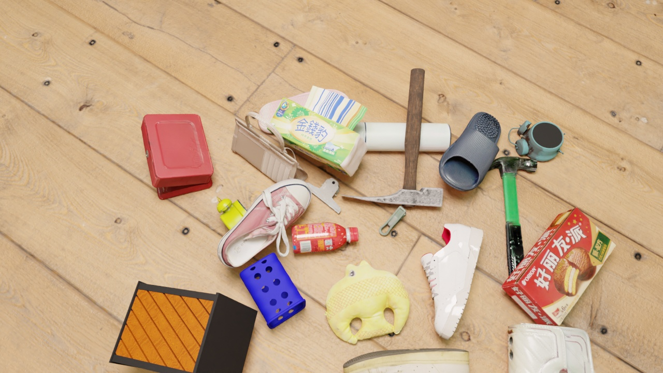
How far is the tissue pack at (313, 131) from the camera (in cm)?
99.5
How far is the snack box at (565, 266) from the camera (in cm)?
96.4
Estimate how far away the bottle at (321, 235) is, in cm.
98.9
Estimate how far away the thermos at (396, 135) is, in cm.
108.3
